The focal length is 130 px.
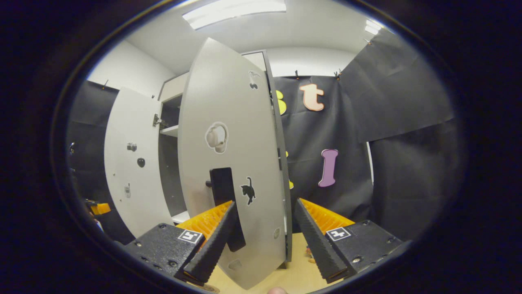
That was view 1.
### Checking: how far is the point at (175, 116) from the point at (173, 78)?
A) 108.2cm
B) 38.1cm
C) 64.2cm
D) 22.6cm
D

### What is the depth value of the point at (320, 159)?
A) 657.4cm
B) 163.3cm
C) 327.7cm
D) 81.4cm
D

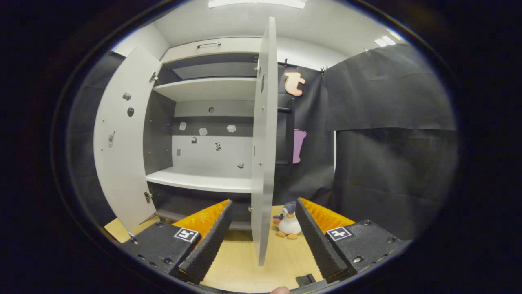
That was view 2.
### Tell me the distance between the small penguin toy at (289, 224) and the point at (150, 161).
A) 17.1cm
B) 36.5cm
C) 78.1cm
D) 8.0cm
C

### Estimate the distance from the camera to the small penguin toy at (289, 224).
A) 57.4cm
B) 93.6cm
A

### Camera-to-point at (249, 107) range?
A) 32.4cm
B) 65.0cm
B

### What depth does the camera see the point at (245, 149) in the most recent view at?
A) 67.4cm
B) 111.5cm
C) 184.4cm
A

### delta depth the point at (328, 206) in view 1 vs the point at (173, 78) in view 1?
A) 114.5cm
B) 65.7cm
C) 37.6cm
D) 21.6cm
C

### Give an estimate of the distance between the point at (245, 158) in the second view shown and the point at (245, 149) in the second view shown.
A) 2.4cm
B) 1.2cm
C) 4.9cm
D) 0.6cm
C

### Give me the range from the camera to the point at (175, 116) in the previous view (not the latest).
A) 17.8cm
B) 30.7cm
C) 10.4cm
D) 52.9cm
D

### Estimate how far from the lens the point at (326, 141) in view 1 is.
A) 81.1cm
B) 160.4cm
A

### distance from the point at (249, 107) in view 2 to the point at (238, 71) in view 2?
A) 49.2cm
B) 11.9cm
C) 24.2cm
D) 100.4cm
C

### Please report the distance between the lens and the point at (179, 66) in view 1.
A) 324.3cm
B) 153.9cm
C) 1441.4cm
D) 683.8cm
B

